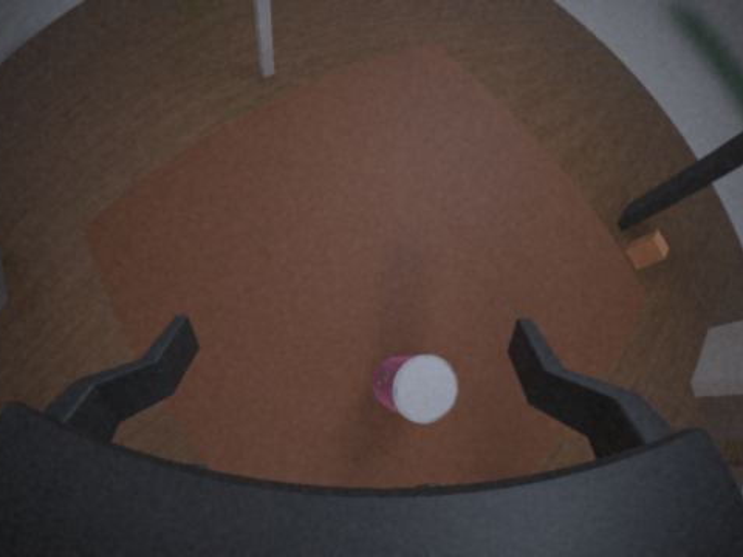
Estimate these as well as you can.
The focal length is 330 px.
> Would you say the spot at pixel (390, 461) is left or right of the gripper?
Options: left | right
right
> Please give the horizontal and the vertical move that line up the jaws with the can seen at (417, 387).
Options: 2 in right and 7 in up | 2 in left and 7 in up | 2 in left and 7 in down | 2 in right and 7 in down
2 in right and 7 in down
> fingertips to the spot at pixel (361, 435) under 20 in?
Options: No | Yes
Yes
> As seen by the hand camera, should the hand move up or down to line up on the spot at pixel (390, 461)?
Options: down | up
down
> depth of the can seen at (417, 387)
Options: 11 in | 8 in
11 in
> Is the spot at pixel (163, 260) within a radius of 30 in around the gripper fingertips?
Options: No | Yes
Yes
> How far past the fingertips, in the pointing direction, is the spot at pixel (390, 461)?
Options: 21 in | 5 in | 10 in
5 in
